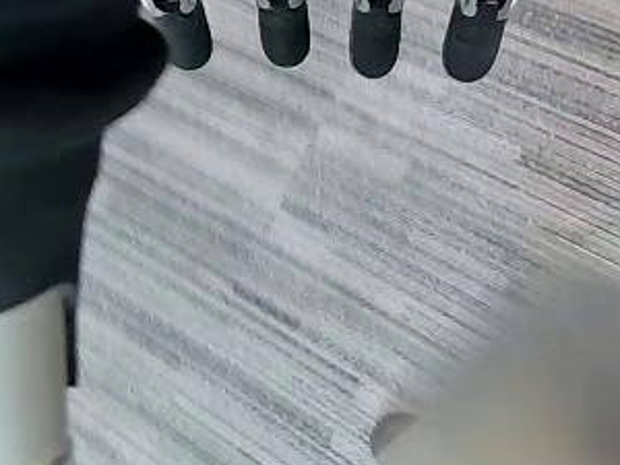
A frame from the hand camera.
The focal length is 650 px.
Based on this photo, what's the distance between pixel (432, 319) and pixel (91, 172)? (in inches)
21.8 in

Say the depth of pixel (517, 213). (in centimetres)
58.3 cm

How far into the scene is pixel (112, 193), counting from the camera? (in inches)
27.6 in

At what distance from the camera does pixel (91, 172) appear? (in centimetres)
7.0 cm

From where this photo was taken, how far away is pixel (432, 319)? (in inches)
23.5 in

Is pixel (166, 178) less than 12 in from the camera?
no

